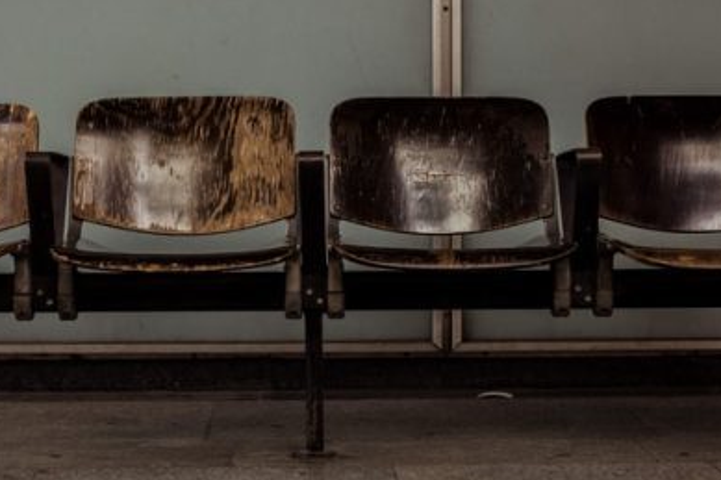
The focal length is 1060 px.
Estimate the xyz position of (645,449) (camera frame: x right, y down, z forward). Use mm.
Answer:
(751, 552, 2858)

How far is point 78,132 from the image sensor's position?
2921mm

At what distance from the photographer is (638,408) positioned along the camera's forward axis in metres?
3.42

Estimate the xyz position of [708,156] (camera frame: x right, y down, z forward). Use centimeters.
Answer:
(101, -24, 312)

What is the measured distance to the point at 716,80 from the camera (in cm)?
370

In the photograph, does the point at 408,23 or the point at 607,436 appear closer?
the point at 607,436

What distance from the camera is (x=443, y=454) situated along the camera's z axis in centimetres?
279

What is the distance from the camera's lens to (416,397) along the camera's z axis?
3586 millimetres

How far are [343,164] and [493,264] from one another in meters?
0.57

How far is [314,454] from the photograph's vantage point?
9.03 feet

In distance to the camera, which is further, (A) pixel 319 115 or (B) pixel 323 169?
(A) pixel 319 115

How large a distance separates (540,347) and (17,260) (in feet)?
6.02

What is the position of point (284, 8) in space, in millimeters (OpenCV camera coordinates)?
(-260, -793, 3609)

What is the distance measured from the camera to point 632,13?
12.1 ft

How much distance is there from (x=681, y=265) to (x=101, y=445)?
5.24 ft

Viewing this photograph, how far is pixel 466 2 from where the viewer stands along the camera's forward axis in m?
3.65

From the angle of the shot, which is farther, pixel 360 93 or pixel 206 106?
pixel 360 93

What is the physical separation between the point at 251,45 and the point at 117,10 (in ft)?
1.55

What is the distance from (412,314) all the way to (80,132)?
133 cm

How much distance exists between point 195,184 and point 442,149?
70 cm

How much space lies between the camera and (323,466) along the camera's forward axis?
2659mm
